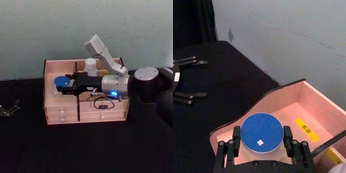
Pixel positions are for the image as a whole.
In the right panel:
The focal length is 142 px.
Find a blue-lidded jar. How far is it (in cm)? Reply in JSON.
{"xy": [261, 137], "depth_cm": 15.1}
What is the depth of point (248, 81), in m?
0.485
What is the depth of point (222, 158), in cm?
12.0
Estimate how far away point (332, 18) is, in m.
0.257
